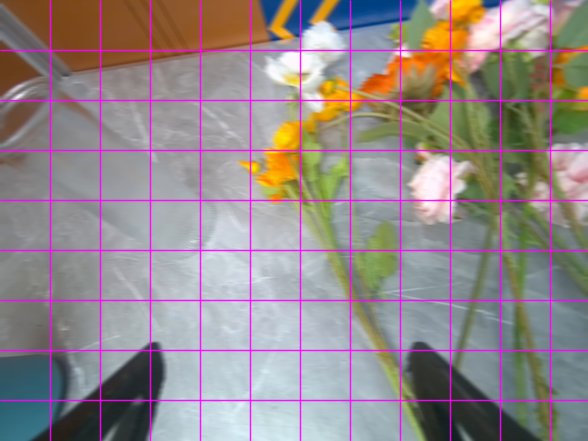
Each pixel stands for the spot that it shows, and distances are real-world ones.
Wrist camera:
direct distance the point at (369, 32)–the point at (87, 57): 70 centimetres.
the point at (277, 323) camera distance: 27 centimetres.
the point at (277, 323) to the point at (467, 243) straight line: 21 centimetres.
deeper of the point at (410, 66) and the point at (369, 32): The point at (369, 32).
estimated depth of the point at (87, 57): 61 centimetres.
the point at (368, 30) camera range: 42 centimetres.
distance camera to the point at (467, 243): 26 centimetres.
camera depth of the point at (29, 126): 15 centimetres.
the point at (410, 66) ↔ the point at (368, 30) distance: 21 centimetres.
